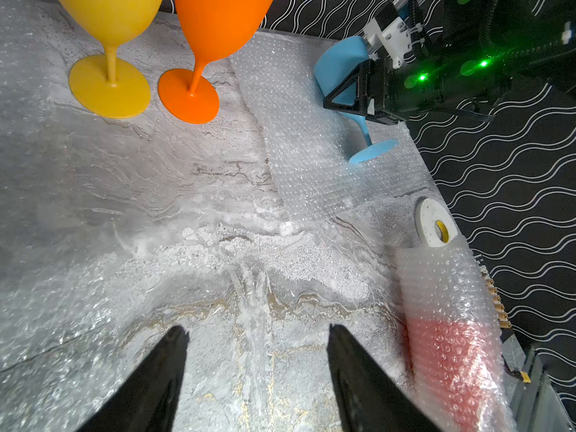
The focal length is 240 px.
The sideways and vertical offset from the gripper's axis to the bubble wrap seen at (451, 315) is 23.0 centimetres right and 15.3 centimetres down.
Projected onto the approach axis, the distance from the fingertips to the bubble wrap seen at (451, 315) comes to 14.2 centimetres.
